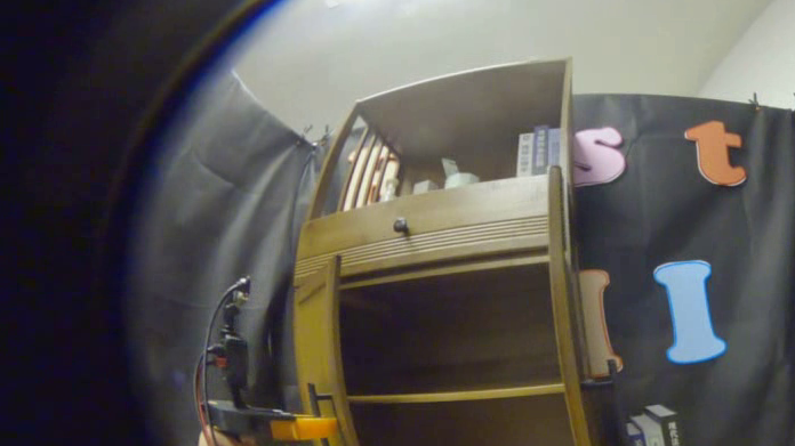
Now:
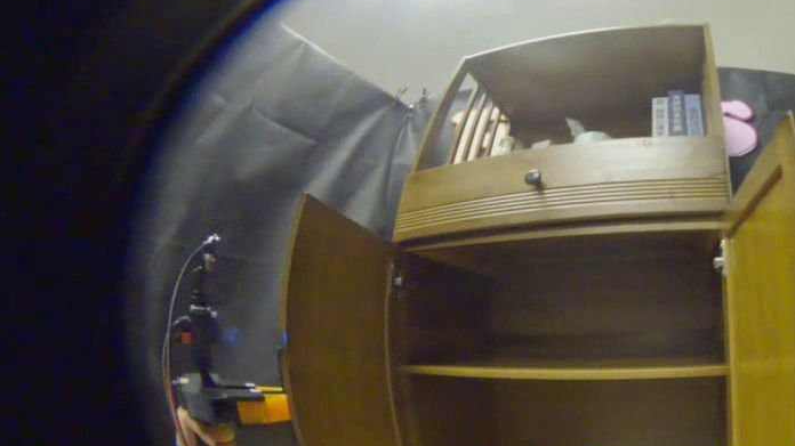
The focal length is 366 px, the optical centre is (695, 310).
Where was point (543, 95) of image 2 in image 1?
[425, 133]
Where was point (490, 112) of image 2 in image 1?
[380, 151]
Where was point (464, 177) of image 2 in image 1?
[348, 225]
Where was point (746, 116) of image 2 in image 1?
[615, 143]
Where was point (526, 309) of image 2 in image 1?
[416, 341]
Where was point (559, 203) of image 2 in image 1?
[427, 246]
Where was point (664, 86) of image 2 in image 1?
[531, 121]
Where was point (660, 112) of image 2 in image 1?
[526, 148]
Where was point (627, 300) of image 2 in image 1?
[502, 328]
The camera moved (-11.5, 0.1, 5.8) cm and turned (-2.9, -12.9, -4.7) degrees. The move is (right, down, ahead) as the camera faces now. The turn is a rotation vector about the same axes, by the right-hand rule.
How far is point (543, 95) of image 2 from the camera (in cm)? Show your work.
In image 1: (425, 133)
Lens distortion: too large to triangulate
Depth ≈ 70.1 cm
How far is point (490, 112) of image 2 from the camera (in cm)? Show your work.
In image 1: (380, 151)
Lens distortion: too large to triangulate
Depth ≈ 67.8 cm
